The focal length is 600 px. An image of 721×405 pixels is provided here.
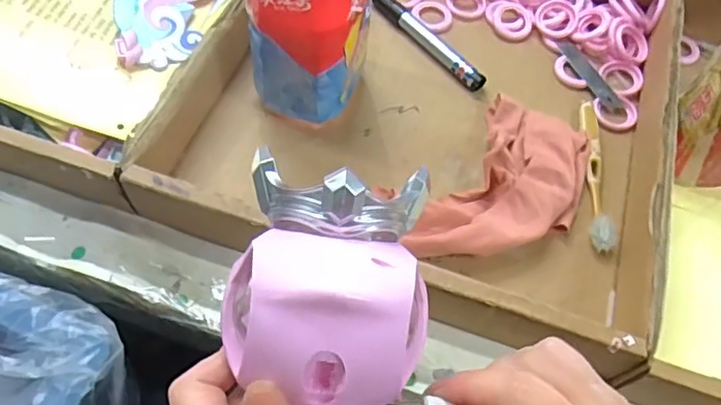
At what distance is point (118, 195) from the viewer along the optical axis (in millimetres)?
401

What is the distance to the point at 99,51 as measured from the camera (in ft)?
1.487

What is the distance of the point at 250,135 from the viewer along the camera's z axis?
47.0 cm

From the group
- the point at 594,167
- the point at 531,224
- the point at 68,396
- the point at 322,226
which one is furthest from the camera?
the point at 594,167

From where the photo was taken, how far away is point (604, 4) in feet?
1.800

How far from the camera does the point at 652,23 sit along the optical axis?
544mm

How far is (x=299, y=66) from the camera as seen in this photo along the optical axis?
0.420 meters

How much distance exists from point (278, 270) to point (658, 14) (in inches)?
18.69

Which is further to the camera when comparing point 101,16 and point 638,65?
point 638,65

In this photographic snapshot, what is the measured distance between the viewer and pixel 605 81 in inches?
20.84

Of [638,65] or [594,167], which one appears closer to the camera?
[594,167]

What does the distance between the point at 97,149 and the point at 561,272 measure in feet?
1.132

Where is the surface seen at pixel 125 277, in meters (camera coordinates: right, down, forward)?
(-0.158, 0.050, 0.403)

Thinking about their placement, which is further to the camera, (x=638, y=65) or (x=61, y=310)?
(x=638, y=65)

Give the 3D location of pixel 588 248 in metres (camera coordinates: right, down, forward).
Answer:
(0.167, 0.034, 0.439)

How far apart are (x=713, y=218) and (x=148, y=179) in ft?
1.355

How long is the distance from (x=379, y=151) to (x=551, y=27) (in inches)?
8.24

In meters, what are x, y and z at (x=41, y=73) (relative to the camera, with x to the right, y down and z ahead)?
(-0.231, -0.093, 0.435)

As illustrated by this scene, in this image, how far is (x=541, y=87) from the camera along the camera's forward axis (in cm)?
52.2

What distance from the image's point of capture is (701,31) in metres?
0.550

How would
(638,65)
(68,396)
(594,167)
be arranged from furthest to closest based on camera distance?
(638,65), (594,167), (68,396)

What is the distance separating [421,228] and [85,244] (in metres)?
0.236

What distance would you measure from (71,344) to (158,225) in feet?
0.326
